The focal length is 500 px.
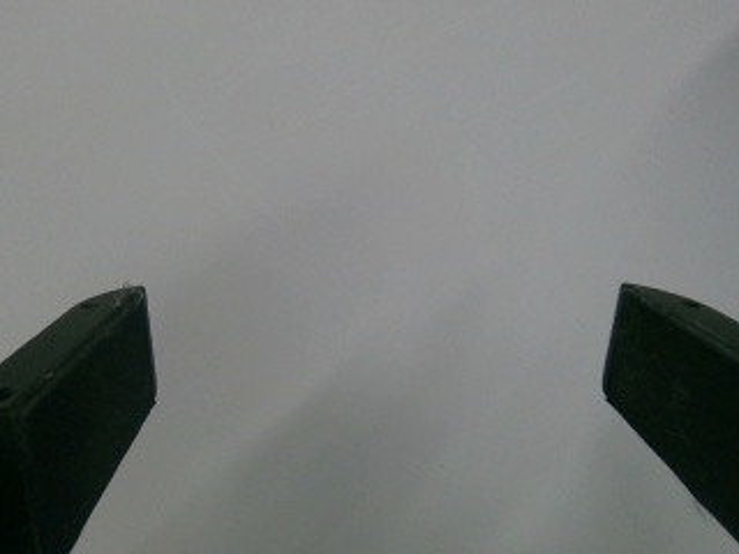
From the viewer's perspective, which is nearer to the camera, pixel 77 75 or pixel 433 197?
pixel 433 197

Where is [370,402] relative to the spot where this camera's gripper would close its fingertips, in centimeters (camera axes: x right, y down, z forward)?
(0.1, 2.9, 3.0)

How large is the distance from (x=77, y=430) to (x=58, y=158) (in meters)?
0.181

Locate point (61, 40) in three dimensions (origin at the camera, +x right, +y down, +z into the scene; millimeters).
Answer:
(-167, -128, 255)

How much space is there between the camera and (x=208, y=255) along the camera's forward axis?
0.174 m

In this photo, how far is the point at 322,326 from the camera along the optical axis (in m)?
0.158

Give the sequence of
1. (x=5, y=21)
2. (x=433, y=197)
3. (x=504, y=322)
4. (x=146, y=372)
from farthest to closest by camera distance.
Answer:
(x=5, y=21), (x=433, y=197), (x=504, y=322), (x=146, y=372)

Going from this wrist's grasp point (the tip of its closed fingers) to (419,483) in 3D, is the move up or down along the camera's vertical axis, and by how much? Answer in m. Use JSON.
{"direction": "down", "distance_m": 0.046}

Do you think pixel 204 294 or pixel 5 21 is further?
pixel 5 21

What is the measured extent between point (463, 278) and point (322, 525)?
0.085 m

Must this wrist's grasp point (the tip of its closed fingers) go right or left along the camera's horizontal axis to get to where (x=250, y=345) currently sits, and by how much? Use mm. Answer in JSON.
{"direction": "left", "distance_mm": 37}

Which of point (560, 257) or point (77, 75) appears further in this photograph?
point (77, 75)

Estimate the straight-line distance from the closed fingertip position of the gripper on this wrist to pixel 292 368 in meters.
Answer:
0.047

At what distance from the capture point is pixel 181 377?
149mm

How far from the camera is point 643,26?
0.235m

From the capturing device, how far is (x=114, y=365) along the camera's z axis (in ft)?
0.260

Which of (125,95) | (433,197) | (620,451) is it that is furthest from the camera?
(125,95)

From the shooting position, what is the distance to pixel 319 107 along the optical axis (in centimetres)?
21.6

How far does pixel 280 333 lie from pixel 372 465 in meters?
0.049

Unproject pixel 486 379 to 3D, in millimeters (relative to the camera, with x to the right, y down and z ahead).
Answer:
(33, 29, 147)

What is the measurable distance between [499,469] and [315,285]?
0.078m

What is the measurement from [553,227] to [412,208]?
4.8 centimetres

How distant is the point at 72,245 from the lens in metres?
0.178

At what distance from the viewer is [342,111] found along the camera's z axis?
0.214 meters

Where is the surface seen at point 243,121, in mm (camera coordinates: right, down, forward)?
(-55, -67, 213)

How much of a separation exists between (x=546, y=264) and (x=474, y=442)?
0.064 meters

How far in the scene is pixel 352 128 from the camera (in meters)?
0.207
